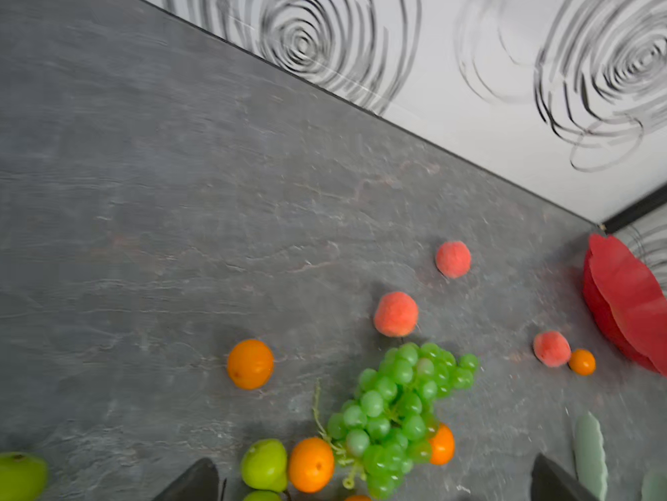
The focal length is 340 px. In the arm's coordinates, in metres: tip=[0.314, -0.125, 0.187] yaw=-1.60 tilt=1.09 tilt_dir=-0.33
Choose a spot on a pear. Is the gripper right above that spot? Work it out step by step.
Pear: pixel (0, 485)
Spot straight below the gripper: (246, 489)
Error right in the image ≈ -0.116 m
Error up in the image ≈ 0.002 m
Image right, in the arm's axes = (cos(yaw), sin(yaw)) = (cos(-1.60), sin(-1.60)) = (-0.029, -1.000)
Image up, in the arm's axes = (-sin(yaw), cos(yaw)) = (1.000, -0.029)
Move = error right × image right + error up × image up = -0.116 × (-0.029, -1.000) + 0.002 × (1.000, -0.029) = (0.005, 0.116) m
Goal = tip + move = (0.314, -0.125) + (0.005, 0.116) = (0.319, -0.009) m
Distance to move = √(0.005² + 0.116²) = 0.116 m
Lined up (within 0.02 m)? 0.116 ≥ 0.02, so no
